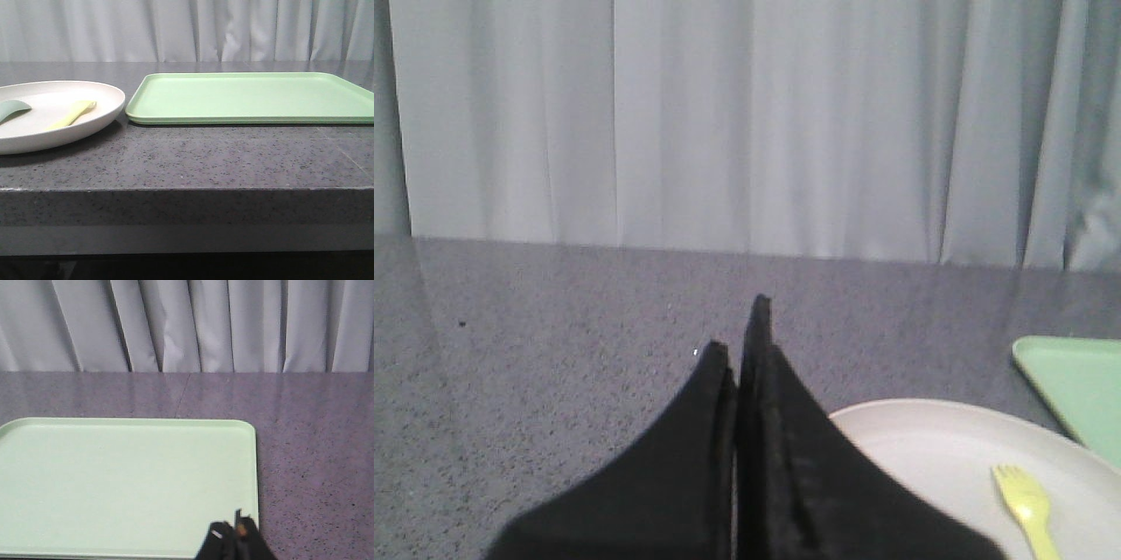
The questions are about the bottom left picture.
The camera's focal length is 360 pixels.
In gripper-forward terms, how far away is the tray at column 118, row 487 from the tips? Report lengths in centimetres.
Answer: 28.5 cm forward.
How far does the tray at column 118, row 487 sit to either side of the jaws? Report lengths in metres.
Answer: Should be 0.131 m left.
